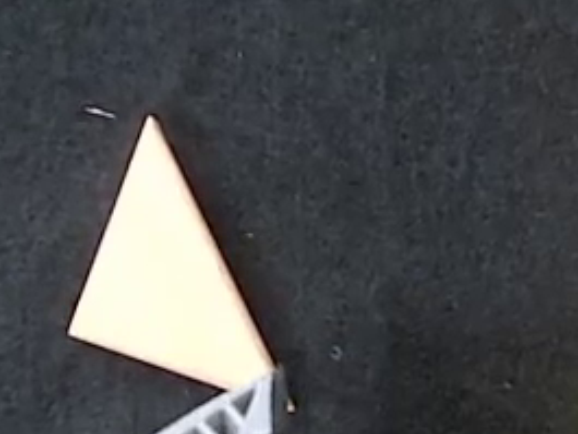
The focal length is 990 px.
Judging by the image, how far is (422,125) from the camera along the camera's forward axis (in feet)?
0.511

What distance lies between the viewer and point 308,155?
0.156m

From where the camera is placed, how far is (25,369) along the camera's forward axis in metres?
0.151

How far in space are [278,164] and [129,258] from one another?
0.028 m

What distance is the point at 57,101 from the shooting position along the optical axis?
0.528 feet

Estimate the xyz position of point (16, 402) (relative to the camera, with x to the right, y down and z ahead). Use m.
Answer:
(-0.041, 0.028, 0.150)

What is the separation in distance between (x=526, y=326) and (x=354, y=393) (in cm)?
2.8

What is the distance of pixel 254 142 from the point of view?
157 millimetres

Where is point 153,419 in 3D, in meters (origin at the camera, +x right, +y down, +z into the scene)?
(-0.020, 0.030, 0.148)

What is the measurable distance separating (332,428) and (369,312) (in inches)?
0.71

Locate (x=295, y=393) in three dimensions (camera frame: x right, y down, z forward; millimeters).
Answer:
(1, 26, 147)

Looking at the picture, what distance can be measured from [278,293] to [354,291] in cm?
1.2

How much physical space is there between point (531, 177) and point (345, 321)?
1.44 inches

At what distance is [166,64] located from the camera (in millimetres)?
161

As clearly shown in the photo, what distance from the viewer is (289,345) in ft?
0.489

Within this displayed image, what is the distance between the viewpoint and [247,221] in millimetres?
154

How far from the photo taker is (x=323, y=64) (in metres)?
0.159
